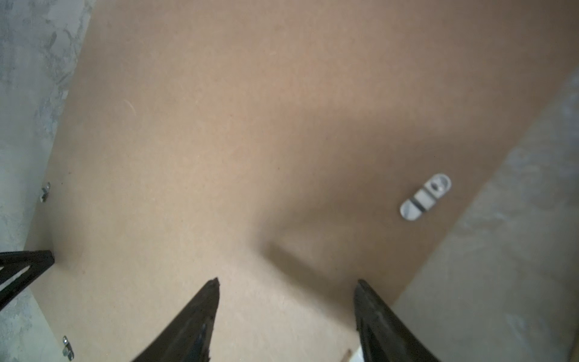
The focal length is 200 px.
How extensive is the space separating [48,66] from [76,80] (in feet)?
0.18

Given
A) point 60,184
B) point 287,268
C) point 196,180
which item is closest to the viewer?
point 287,268

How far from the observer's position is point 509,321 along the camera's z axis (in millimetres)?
81

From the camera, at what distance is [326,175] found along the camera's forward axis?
10.7 cm

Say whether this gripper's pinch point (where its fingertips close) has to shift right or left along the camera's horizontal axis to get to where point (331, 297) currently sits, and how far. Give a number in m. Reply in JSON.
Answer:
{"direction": "right", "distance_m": 0.025}

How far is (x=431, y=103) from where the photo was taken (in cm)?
9.0

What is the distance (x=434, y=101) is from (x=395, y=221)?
5.3cm

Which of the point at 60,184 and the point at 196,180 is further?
the point at 60,184

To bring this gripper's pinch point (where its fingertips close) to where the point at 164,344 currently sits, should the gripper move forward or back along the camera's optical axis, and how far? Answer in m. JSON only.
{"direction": "back", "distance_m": 0.034}

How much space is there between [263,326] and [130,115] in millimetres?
177

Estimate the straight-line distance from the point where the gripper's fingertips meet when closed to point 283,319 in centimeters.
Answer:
3.4

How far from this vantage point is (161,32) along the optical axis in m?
0.15

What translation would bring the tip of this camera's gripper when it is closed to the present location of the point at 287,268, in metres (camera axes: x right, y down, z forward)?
(0.002, -0.003, 0.021)

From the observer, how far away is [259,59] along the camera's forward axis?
4.73 inches

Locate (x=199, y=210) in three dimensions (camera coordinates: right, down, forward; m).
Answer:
(-0.059, 0.020, 0.138)

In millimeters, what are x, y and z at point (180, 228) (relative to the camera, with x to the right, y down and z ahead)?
(-75, 33, 145)

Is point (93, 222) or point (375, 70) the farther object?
point (93, 222)

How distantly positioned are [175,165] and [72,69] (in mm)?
164

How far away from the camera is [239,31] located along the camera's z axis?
0.12 metres

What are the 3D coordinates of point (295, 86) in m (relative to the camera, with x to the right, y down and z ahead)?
(0.005, -0.047, 0.112)

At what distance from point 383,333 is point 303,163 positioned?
7.4cm

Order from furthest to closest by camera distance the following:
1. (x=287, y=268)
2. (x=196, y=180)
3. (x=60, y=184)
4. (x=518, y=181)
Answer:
(x=60, y=184) → (x=196, y=180) → (x=287, y=268) → (x=518, y=181)

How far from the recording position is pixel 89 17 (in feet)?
0.61

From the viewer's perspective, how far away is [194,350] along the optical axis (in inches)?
3.01

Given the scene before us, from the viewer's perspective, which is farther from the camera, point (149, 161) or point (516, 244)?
point (149, 161)

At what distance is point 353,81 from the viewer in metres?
0.10
